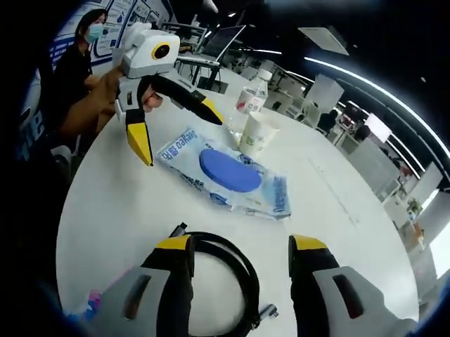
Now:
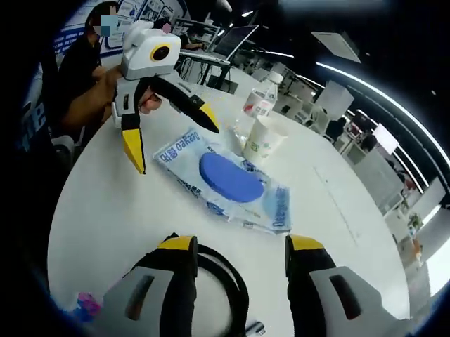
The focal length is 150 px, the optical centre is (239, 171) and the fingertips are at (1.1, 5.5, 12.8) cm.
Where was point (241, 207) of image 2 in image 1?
[243, 196]
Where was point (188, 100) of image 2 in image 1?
[189, 95]
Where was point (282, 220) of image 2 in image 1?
[282, 206]
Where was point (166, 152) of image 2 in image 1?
[168, 151]
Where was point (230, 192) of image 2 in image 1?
[231, 183]
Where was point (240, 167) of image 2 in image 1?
[237, 160]
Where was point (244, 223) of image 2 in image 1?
[246, 211]
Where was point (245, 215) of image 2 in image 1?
[247, 203]
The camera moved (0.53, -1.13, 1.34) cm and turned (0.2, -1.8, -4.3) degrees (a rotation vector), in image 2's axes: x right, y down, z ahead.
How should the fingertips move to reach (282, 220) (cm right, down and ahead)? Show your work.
Match in image 1: (282, 206)
Lens distortion: too large to triangulate
Depth ≈ 19.5 cm
Right of the camera ≈ 5.9 cm
Down from the camera ≈ 6.9 cm
Offset = (right, down, depth) - fingertips = (5.9, 6.9, 19.5) - (1.1, 5.5, 12.8) = (4.8, 1.4, 6.7) cm
Between the fingers? no
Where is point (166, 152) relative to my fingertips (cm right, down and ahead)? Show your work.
Match in image 1: (168, 151)
Lens distortion: small
With the camera's turn undone = (168, 151) rotated by (-0.2, 1.8, 4.3) degrees = (175, 147)
Shift in x = 175 - 166 = 9 px, too small to triangulate
Depth ≈ 19.5 cm
Right of the camera ≈ -10.4 cm
Down from the camera ≈ -2.6 cm
Offset = (right, down, depth) - fingertips = (-10.4, -2.6, 19.5) - (1.1, 5.5, 12.8) = (-11.5, -8.1, 6.7) cm
Between the fingers? no
